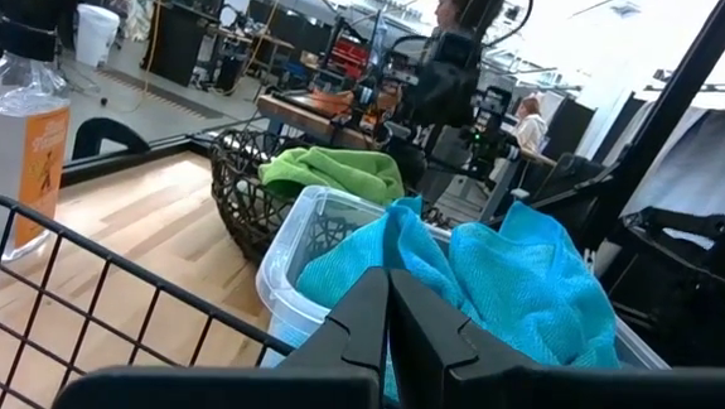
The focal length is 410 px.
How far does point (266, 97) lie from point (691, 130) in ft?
10.609

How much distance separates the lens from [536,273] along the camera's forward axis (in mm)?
298

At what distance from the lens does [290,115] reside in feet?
5.817

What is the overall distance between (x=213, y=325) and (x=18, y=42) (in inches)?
10.34

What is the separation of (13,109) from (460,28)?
1.823 ft

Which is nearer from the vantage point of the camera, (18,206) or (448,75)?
(18,206)

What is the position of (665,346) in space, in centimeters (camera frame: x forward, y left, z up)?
(76.5, -56.9, -26.7)

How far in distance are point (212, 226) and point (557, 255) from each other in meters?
0.410

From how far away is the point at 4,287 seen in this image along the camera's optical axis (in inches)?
12.06

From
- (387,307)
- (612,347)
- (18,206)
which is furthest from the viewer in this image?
(612,347)

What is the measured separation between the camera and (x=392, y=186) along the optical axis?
1.729 feet

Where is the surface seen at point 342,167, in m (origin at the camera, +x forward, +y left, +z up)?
(0.491, 0.025, 0.044)

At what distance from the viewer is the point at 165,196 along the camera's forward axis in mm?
559

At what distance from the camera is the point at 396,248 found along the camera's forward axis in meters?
0.250

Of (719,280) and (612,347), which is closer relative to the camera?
(612,347)

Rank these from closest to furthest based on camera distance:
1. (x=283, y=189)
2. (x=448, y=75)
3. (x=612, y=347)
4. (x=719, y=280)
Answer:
(x=612, y=347) → (x=283, y=189) → (x=448, y=75) → (x=719, y=280)

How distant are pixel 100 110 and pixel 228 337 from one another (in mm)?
3815

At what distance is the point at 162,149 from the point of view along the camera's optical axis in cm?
67.0

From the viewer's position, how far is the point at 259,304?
0.413 meters

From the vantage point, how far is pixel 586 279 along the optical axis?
28.6 centimetres

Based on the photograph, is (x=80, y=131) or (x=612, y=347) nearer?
(x=612, y=347)

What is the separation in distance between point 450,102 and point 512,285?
0.362m

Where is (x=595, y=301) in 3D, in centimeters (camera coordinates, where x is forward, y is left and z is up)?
(27.6, -15.7, -6.5)
